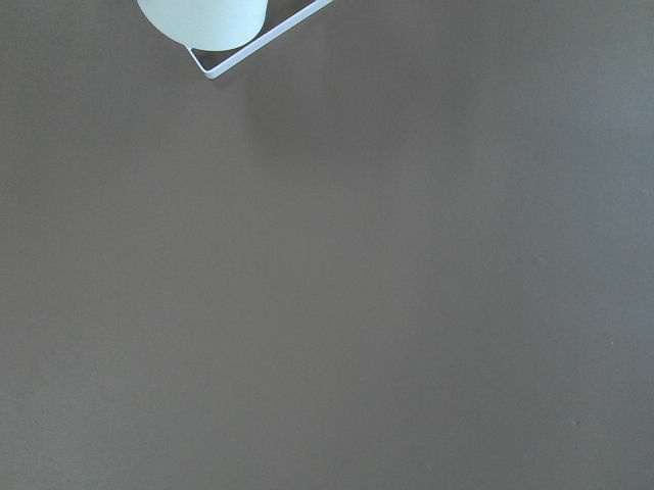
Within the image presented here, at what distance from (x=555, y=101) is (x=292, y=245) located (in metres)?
0.232

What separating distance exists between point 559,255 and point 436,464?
18.9 cm

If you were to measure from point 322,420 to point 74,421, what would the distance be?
18.7 cm

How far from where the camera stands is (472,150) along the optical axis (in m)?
0.365

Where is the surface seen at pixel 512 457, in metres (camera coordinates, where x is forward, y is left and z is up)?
(0.371, -0.145, -0.165)

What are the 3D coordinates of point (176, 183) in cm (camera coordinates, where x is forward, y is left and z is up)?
(35.6, 11.3, 4.8)

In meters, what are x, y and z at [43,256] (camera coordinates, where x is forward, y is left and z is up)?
(0.354, 0.212, -0.007)

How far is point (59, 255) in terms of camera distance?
35.4 centimetres

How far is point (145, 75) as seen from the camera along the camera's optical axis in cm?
35.4

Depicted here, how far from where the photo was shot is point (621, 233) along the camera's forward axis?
37.3cm

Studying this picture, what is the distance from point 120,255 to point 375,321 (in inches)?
7.83

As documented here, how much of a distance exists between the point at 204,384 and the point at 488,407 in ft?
0.721

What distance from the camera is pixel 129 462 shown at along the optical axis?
359 millimetres

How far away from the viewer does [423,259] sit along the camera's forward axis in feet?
1.199

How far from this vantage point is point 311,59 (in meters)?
0.359

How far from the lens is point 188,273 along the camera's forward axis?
1.176 feet

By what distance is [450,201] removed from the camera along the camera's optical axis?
1.199 feet

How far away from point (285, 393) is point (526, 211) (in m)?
0.233
